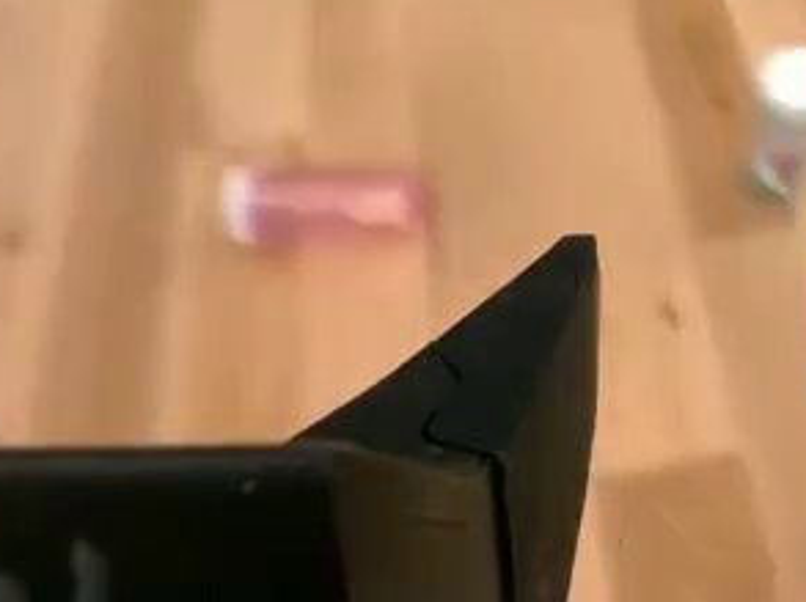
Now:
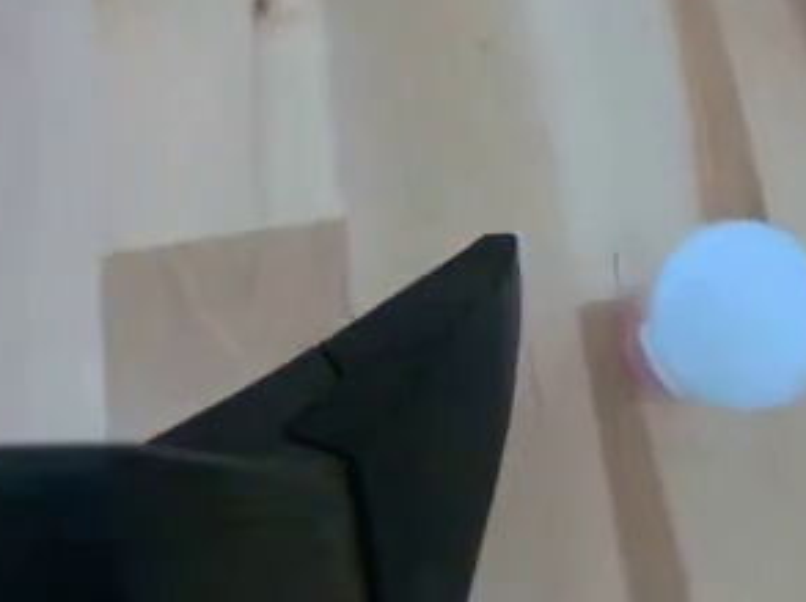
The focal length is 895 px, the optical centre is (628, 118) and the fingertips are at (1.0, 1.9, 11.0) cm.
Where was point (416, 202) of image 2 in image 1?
[785, 440]
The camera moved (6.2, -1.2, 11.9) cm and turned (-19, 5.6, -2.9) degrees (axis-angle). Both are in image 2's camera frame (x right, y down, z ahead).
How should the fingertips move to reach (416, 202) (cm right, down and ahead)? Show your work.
In image 1: (785, 440)
Lens distortion: small
Without the rotation = (785, 440) rotated by (19, -5.6, 2.9) degrees = (681, 133)
Shift in x = 681 - 416 = 265 px
Pixels from centre = 681 - 628 = 53 px
Depth = (focal length * move right - pixels from centre * move ahead) / shift = (895 * 6.2 - 53 * 11.9) / 265 = (5549 - 630.7) / 265 = 4918.3 / 265 = 18.6 cm
Right of the camera = (x - centre x) * depth / focal length = (416 - 628) * 18.6 / 895 = -4.4 cm
Down from the camera = (y - centre y) * depth / focal length = (202 - 118) * 18.6 / 895 = 1.7 cm
From the fingertips = (right, down, depth) - fingertips = (-4.4, 1.7, 18.6) - (1.0, 1.9, 11.0) = (-5.4, -0.2, 7.6) cm
Between the fingers? no
